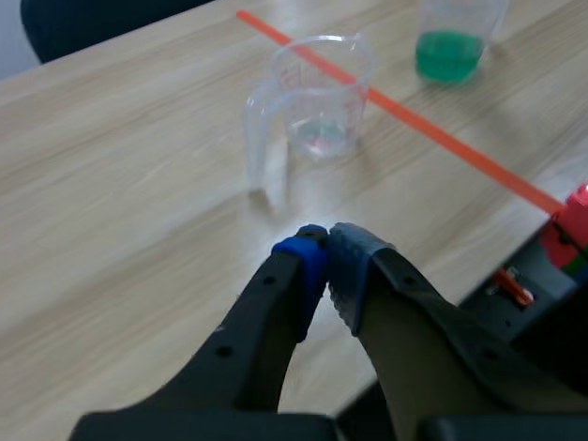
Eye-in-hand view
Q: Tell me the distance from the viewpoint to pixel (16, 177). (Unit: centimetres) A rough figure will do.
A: 39 centimetres.
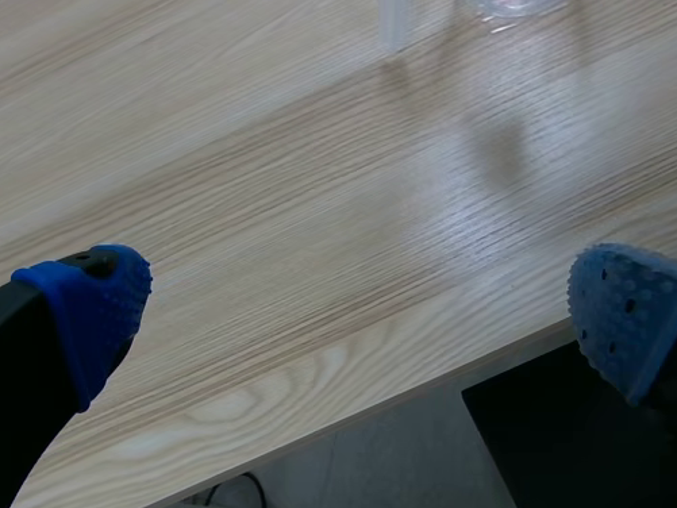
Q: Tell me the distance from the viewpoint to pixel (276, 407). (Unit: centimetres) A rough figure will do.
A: 26 centimetres.
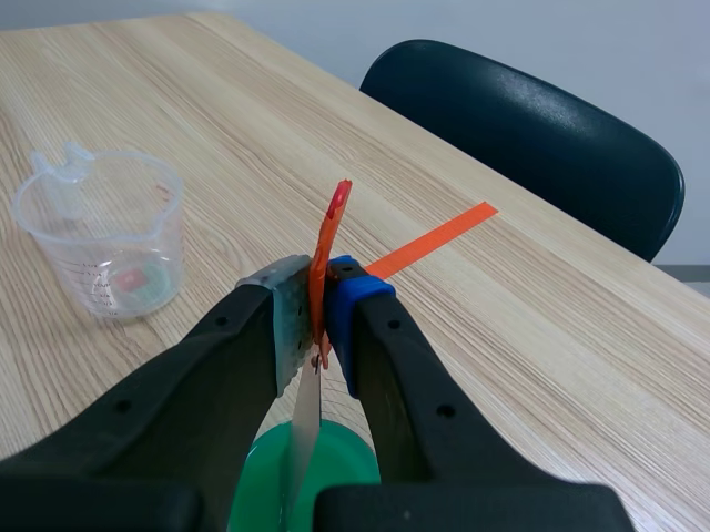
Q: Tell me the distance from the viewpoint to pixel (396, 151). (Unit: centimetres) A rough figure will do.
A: 51 centimetres.
